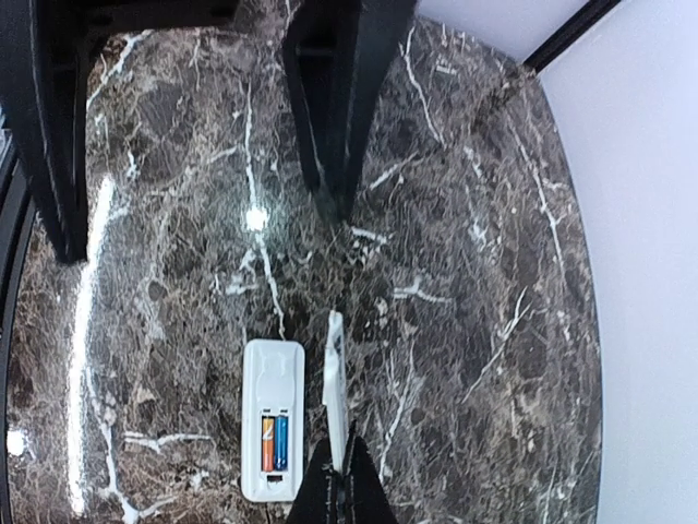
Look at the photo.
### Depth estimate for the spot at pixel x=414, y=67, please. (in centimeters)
46.8

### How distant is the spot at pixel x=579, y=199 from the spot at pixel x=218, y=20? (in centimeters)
63.9

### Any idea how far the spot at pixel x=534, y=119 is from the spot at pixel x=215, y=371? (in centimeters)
61.0

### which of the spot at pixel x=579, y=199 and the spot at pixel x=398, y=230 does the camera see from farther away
spot at pixel x=579, y=199

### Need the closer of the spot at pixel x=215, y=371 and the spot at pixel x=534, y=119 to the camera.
spot at pixel x=215, y=371

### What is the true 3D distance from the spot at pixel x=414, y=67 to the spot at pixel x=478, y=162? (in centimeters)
16.2

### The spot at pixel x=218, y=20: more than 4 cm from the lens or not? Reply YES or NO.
YES

